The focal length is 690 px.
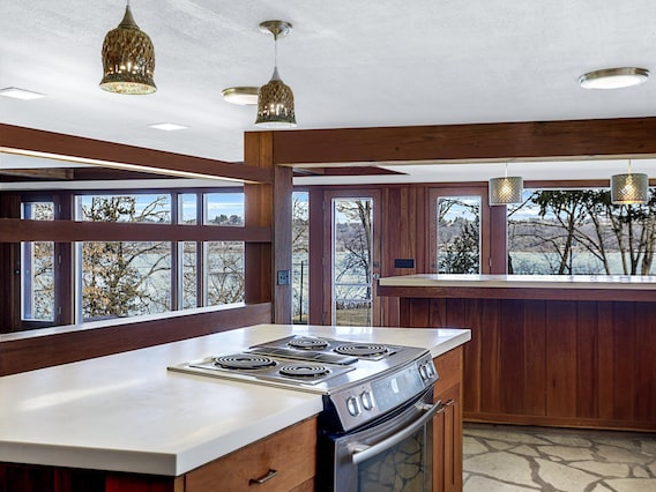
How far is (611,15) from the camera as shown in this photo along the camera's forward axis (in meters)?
2.41

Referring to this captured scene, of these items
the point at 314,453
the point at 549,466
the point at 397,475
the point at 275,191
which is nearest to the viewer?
the point at 314,453

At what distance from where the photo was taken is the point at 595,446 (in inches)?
166

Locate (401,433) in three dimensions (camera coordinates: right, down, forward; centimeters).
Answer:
(21, 53, 198)

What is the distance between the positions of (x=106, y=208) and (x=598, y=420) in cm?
661

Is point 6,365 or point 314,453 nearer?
point 314,453

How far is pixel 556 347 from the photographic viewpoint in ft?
15.1

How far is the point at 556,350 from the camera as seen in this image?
4.60 meters

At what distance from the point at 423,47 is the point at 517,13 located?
0.49m

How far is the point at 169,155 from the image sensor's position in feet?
11.9

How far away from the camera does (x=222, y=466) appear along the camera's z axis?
4.36ft

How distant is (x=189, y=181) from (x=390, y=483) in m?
6.67

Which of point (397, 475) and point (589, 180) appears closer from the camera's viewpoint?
point (397, 475)

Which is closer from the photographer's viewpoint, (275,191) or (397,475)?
(397,475)

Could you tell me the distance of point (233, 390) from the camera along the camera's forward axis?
1.69m

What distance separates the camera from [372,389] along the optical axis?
6.09 ft

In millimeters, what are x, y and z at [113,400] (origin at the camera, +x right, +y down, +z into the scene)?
(-486, 350, 1564)

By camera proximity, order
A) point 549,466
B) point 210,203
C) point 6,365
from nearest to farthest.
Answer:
point 6,365, point 549,466, point 210,203

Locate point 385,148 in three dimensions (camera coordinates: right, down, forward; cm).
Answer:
(38, -65, 462)

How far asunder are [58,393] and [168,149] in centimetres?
450

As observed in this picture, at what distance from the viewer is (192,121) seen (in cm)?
452

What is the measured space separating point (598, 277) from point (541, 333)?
2.19ft

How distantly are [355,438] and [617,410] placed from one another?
3354mm
